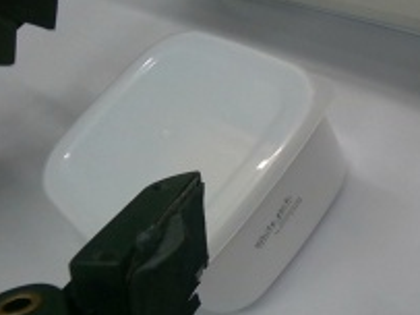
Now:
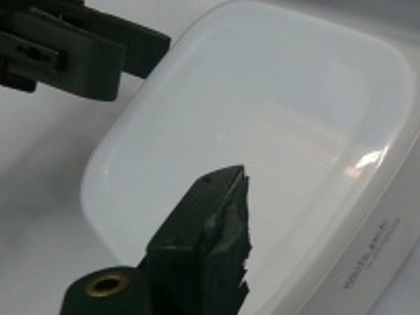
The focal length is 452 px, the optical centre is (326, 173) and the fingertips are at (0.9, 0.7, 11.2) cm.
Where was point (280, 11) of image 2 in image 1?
[219, 41]
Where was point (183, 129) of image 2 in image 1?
[133, 129]
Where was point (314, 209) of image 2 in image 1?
[229, 186]
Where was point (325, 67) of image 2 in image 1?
[247, 85]
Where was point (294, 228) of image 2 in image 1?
[214, 198]
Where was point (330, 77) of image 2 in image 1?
[249, 93]
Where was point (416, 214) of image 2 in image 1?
[319, 195]
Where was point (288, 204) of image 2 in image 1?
[210, 183]
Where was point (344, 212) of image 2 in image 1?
[251, 186]
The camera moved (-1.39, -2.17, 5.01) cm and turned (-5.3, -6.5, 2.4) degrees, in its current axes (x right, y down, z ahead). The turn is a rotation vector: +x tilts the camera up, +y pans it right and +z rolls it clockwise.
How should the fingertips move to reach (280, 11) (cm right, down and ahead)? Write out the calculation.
Match in image 1: (219, 41)
Lens distortion: small
Corrected for the turn = (219, 41) rotated by (5.3, 6.5, -2.4) degrees = (263, 1)
Disparity in x = 263 − 280 = -17 px
Pixels from centre = 263 − 326 = -63 px
Depth = (focal length × move right − pixels from centre × move ahead) ÷ disparity = (452 × (-1.39) − (-63) × 5.01) ÷ (-17) = (-628.28 − (-315.63)) ÷ (-17) = -312.65 ÷ (-17) = 18.4 cm
Right of the camera = (x − centre x) × depth ÷ focal length = (280 − 326) × 18.4 ÷ 452 = -1.9 cm
Down from the camera = (y − centre y) × depth ÷ focal length = (11 − 173) × 18.4 ÷ 452 = -6.6 cm
From the fingertips = (right, down, depth) − fingertips = (-1.9, -6.6, 18.4) − (0.9, 0.7, 11.2) = (-2.8, -7.3, 7.2) cm
Would the fingertips close on that exact spot? no
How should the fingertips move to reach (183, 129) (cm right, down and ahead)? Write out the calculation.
Match in image 1: (133, 129)
Lens distortion: small
Corrected for the turn = (133, 129) rotated by (5.3, 6.5, -2.4) degrees = (187, 96)
Disparity in y = 96 − 129 = -33 px
Pixels from centre = 96 − 173 = -77 px
Depth = (focal length × move down − pixels from centre × move ahead) ÷ disparity = (452 × (-2.17) − (-77) × 5.01) ÷ (-33) = (-980.84 − (-385.77)) ÷ (-33) = -595.07 ÷ (-33) = 18.0 cm
Right of the camera = (x − centre x) × depth ÷ focal length = (183 − 326) × 18.0 ÷ 452 = -5.7 cm
Down from the camera = (y − centre y) × depth ÷ focal length = (129 − 173) × 18.0 ÷ 452 = -1.8 cm
From the fingertips = (right, down, depth) − fingertips = (-5.7, -1.8, 18.0) − (0.9, 0.7, 11.2) = (-6.6, -2.5, 6.8) cm
Would the fingertips close on that exact spot? no
